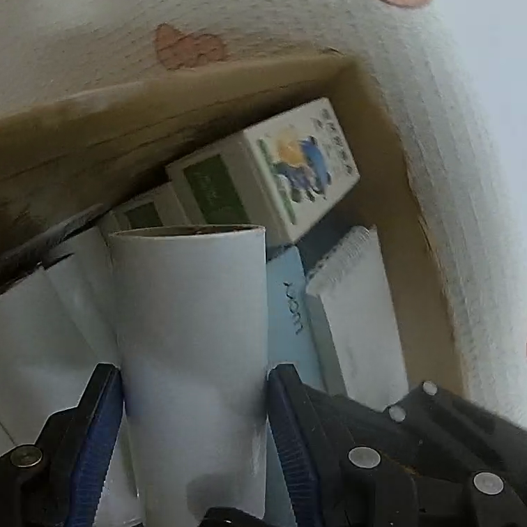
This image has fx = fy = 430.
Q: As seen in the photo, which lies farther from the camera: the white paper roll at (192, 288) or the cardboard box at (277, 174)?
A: The cardboard box.
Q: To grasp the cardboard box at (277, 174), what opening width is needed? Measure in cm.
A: About 4.9 cm.
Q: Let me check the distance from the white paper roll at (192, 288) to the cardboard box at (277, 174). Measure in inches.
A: About 3.3 in.
